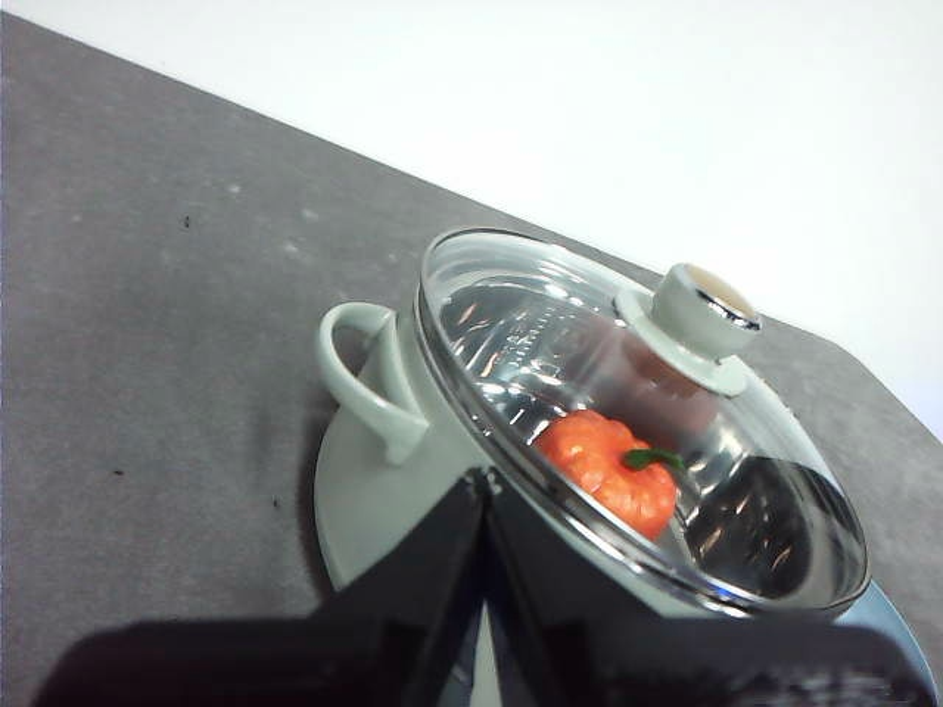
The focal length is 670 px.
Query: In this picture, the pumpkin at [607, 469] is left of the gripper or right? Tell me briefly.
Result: The pumpkin at [607, 469] is positioned to the gripper's right.
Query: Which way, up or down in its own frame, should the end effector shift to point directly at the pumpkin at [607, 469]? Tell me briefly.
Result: Move the gripper down.
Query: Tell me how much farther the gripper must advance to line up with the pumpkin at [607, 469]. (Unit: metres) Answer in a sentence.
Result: Only counting the approach direction, the pumpkin at [607, 469] is forward of the fingertip plane by 0.161 m.
